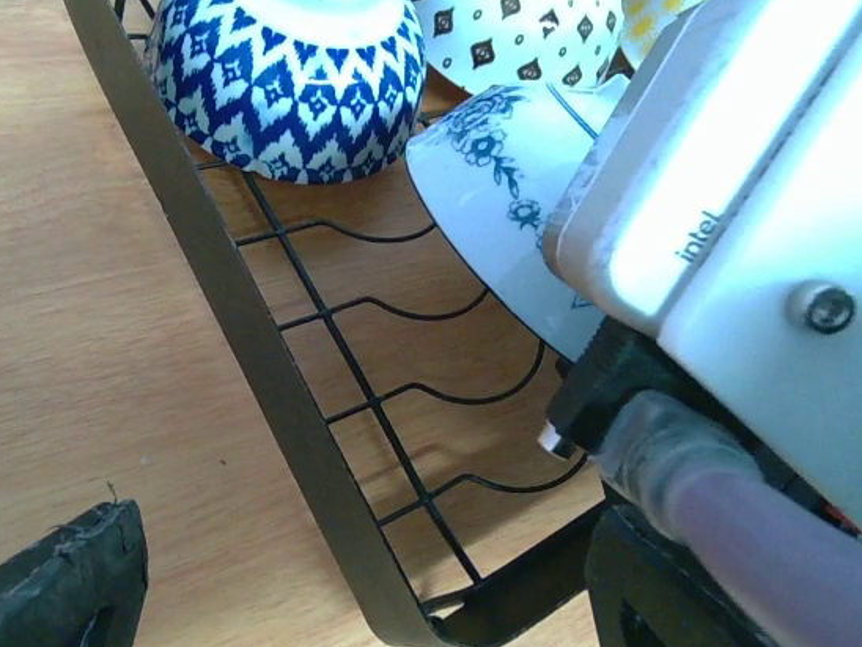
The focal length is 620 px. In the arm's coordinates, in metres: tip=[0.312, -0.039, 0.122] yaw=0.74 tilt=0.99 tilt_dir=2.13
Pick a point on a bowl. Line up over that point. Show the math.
Bowl: pixel (283, 59)
Where the gripper would land: (269, 601)
Offset right in the image ≈ -0.018 m (measured parallel to the ground, though from here the point appears right of the landing spot)
Offset up in the image ≈ 0.160 m
Image right, in the arm's axes = (cos(yaw), sin(yaw)) = (cos(0.74), sin(0.74)) = (0.738, 0.674)
Image up, in the arm's axes = (-sin(yaw), cos(yaw)) = (-0.674, 0.738)
Move = offset right · image right + offset up · image up = -0.018 · (0.738, 0.674) + 0.160 · (-0.674, 0.738) = (-0.121, 0.106) m
New position = tip + move = (0.312, -0.039) + (-0.121, 0.106) = (0.191, 0.067) m
Distance to move = √((-0.121)² + 0.106²) = 0.161 m
Lined up before moving (within 0.02 m)? 0.161 ≥ 0.02, so no
